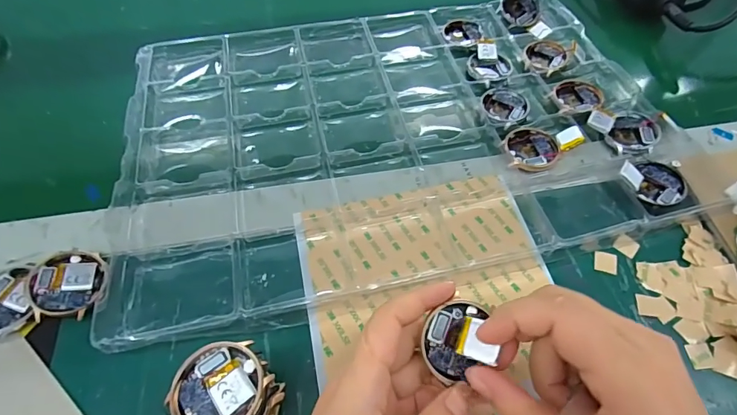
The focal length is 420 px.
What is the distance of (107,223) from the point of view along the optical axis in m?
0.314

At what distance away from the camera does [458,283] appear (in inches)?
11.46

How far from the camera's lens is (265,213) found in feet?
1.048

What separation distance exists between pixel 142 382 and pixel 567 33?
0.489 metres

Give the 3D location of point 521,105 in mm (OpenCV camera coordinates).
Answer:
(141, -93, 378)

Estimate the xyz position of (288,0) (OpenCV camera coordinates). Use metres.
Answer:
(-0.093, -0.243, 0.489)

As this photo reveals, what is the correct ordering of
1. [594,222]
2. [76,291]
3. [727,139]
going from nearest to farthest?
[76,291], [594,222], [727,139]

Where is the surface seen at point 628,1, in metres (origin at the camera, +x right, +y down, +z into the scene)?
(0.300, -0.237, 0.466)

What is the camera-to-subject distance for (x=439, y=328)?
8.92 inches

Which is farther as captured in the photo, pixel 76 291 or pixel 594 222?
pixel 594 222

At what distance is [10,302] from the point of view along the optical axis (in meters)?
0.281

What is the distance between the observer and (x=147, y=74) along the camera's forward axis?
395 mm

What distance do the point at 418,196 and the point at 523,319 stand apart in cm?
15.7

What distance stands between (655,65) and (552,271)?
0.322 m

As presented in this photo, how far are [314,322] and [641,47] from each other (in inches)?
18.58

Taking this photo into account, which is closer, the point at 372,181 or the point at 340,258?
the point at 340,258

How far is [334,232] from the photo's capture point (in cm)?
31.0

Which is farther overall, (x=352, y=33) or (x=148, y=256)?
(x=352, y=33)

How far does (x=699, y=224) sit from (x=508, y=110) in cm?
17.5

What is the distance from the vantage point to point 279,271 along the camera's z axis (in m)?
0.294

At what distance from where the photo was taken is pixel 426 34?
44.7 cm

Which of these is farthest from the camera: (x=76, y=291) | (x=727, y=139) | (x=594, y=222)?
(x=727, y=139)

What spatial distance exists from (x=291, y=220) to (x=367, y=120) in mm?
123
